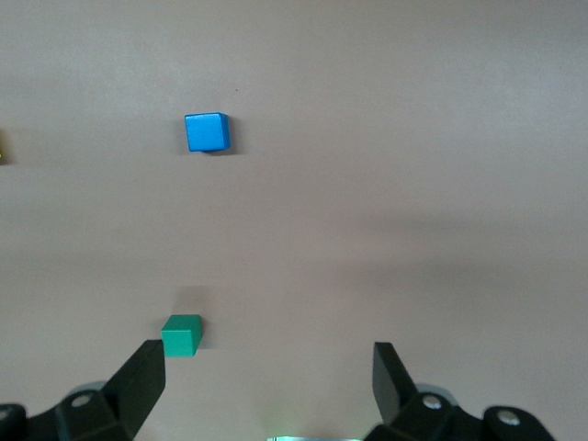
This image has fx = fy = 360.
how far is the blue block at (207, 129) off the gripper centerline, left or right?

left: 10.8 centimeters

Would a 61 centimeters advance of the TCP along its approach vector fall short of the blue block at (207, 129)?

no

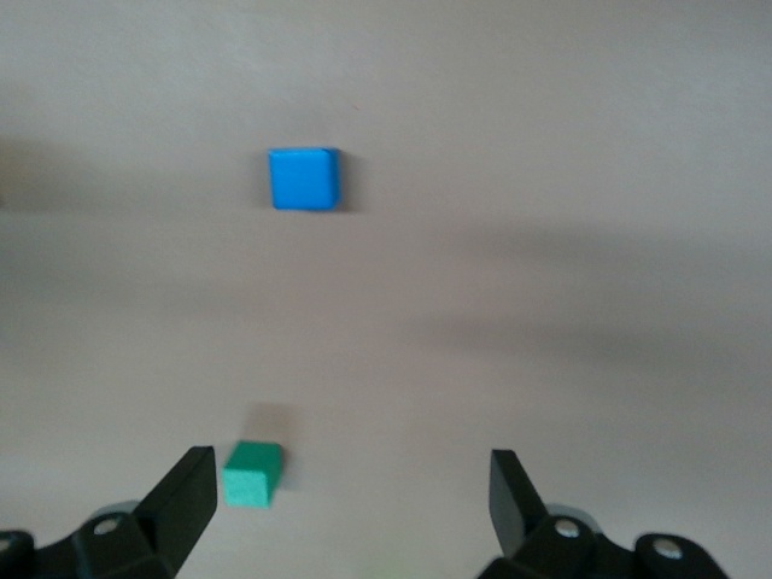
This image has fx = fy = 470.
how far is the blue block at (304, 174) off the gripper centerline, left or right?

left: 5.7 centimeters

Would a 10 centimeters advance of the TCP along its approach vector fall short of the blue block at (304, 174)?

yes

